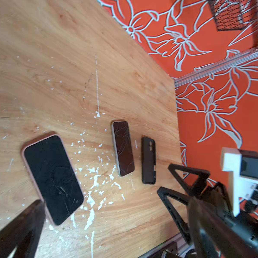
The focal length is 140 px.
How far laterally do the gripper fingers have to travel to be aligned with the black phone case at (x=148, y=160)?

Right: 5.0 inches

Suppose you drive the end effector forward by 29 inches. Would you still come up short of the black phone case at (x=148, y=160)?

No

